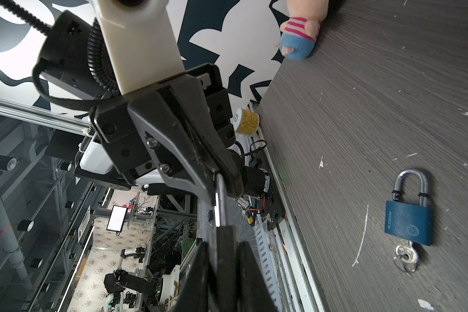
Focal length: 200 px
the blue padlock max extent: 0.071 m.
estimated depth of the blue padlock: 0.205 m.
